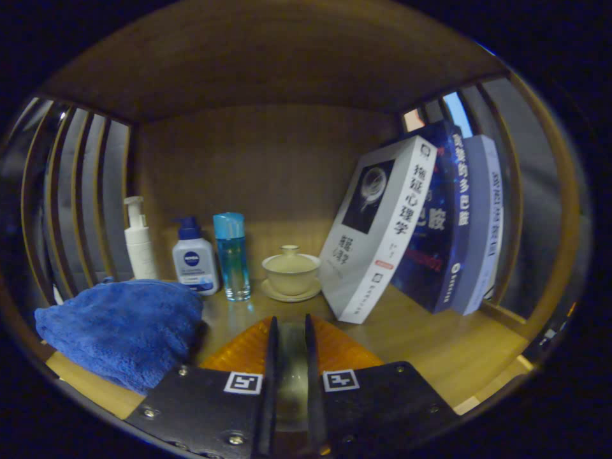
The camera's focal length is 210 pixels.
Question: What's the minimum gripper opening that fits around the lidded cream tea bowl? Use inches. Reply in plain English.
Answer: roughly 2.6 in

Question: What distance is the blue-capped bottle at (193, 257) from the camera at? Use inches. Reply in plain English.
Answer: Somewhere near 10.8 in.

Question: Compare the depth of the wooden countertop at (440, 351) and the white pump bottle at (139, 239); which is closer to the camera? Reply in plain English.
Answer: Should be the wooden countertop.

